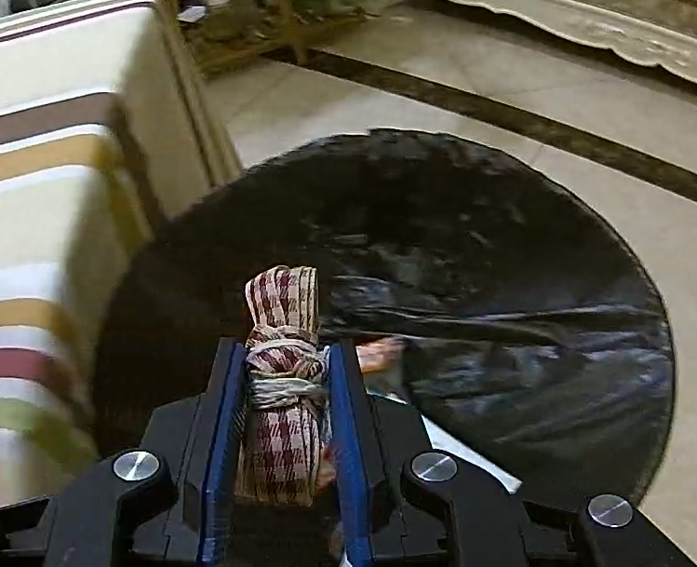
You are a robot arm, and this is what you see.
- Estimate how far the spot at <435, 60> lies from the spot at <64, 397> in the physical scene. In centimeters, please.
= 145.1
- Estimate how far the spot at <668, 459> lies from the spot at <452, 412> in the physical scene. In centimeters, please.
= 66.3
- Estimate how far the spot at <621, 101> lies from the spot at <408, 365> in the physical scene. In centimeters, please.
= 128.5
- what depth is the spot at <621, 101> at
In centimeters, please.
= 129.2
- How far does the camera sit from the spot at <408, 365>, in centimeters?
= 31.0
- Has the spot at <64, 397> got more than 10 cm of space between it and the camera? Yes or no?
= yes
